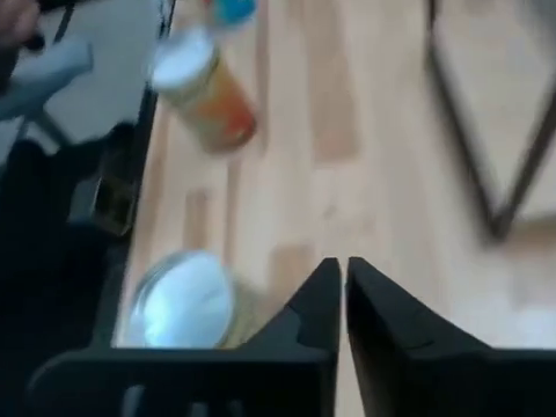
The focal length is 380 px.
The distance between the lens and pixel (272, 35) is 0.436 m.
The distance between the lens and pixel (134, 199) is 0.384 m.
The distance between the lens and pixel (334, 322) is 0.066 m.
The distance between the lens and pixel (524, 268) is 0.245 m.
